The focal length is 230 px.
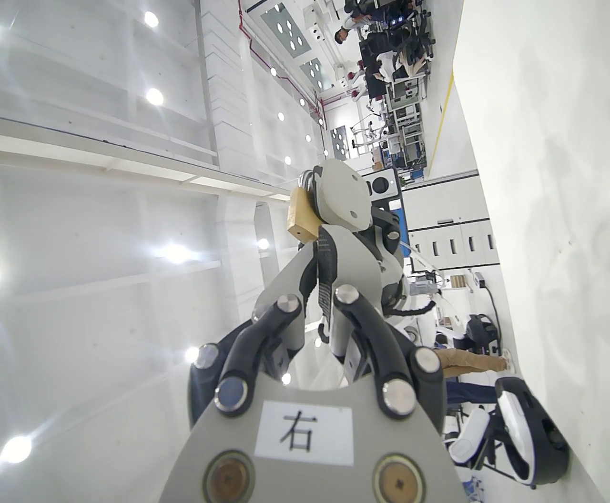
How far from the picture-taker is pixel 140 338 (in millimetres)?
2423

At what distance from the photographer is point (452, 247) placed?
6.330ft

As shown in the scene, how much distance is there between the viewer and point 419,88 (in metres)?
4.318

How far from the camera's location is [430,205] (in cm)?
195.3

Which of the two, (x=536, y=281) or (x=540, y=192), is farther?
(x=536, y=281)

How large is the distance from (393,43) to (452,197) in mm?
2928

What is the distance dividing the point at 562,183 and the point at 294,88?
6.864 meters

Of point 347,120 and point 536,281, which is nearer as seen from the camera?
point 536,281

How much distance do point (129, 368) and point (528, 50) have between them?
3396 millimetres

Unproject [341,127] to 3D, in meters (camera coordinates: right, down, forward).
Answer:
(0.823, -2.908, 6.052)

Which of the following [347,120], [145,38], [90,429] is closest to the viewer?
[90,429]

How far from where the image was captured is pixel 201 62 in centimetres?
386.4

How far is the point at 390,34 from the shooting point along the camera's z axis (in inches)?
127.52

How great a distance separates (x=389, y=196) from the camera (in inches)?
9.67

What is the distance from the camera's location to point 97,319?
211.8 centimetres

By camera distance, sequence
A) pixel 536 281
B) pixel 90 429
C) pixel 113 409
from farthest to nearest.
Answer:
pixel 113 409 > pixel 90 429 > pixel 536 281

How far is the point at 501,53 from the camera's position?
245 mm

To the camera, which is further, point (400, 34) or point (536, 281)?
point (400, 34)

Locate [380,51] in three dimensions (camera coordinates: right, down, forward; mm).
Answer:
(1073, -2894, 3467)

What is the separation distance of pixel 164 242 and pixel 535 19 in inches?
137.75

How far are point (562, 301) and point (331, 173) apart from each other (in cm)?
29.4

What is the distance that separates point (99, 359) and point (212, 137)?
3531 mm

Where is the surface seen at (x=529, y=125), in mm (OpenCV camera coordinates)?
(231, -117, 229)
